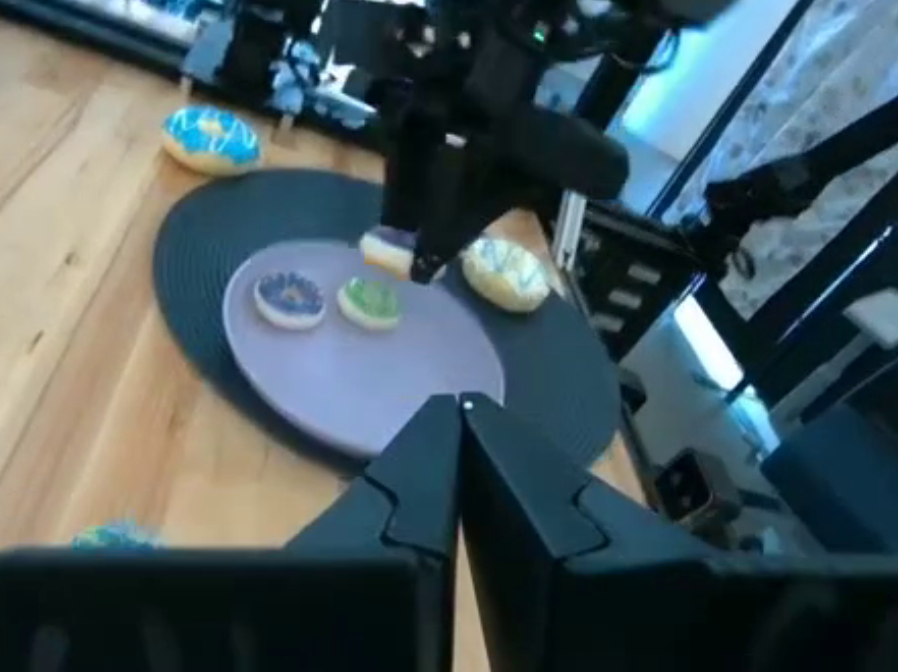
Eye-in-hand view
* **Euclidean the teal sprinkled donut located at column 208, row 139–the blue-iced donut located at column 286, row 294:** 7.6 inches
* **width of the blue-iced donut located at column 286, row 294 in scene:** 1.9 inches
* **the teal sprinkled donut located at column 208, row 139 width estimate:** 3.1 inches
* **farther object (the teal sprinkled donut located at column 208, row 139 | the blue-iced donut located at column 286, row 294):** the teal sprinkled donut
